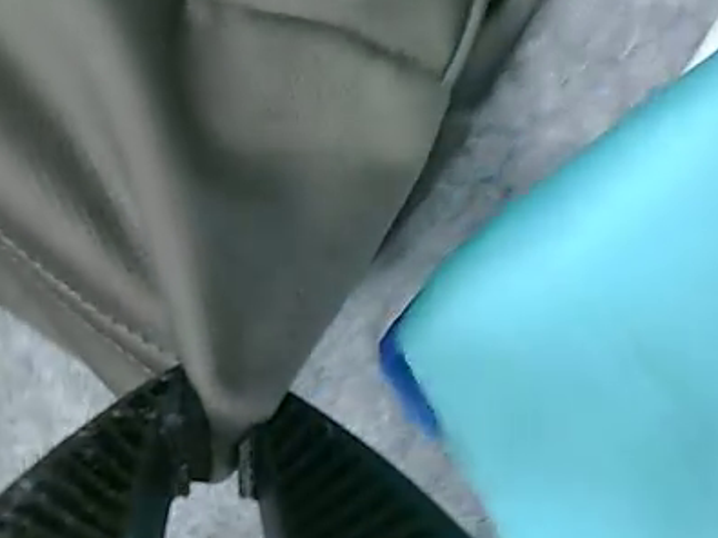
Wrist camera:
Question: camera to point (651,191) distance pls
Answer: About 14.7 centimeters.

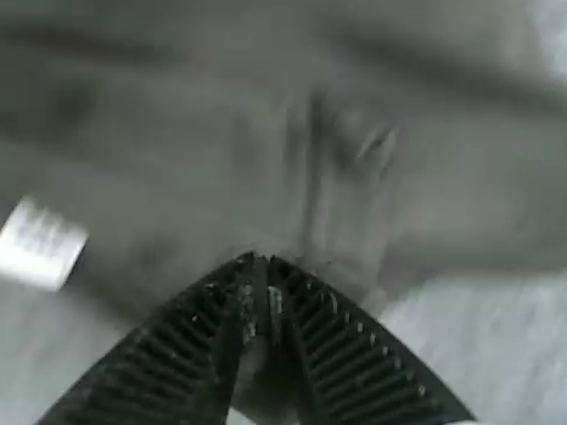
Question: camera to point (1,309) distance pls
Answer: About 17.9 centimeters.

